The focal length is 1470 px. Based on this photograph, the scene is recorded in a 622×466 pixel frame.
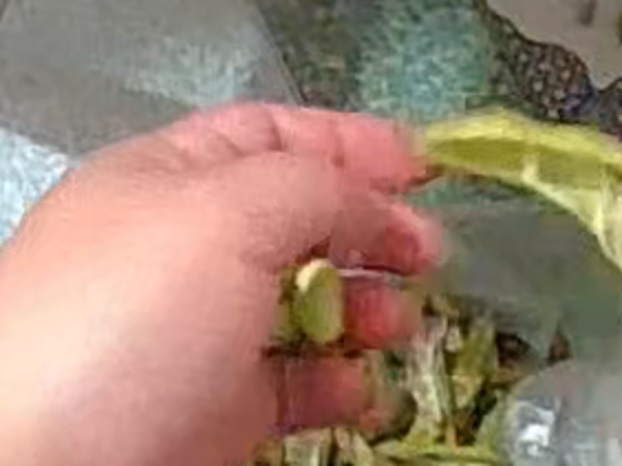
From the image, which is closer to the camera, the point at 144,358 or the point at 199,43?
the point at 144,358

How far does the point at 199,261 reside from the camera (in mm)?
248

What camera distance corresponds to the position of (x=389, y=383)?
0.683 meters

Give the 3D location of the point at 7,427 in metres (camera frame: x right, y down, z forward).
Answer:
(-0.048, 0.031, 0.233)

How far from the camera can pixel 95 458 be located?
0.242 meters

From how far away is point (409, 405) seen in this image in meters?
0.682

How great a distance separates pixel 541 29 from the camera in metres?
0.792

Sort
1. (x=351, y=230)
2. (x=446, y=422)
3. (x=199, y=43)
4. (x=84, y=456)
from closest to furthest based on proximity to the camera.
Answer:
1. (x=84, y=456)
2. (x=351, y=230)
3. (x=446, y=422)
4. (x=199, y=43)

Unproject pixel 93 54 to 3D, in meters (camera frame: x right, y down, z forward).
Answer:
(-0.112, -0.092, 0.751)

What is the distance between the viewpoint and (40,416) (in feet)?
0.771

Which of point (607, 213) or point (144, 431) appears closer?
point (144, 431)

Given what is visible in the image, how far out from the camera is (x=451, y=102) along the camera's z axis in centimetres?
76.5

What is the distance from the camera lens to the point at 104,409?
0.240m

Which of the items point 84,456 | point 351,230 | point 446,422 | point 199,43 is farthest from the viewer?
point 199,43

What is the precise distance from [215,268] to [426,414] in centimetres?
44.4

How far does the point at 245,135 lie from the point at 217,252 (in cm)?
6.1

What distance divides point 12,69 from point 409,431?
0.268 metres

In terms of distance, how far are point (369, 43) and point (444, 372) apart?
18.5 cm

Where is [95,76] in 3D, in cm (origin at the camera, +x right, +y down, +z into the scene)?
(-11.0, -8.0, 74.7)

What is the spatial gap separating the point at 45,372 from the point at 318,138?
98mm

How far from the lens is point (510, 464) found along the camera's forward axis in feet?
2.218
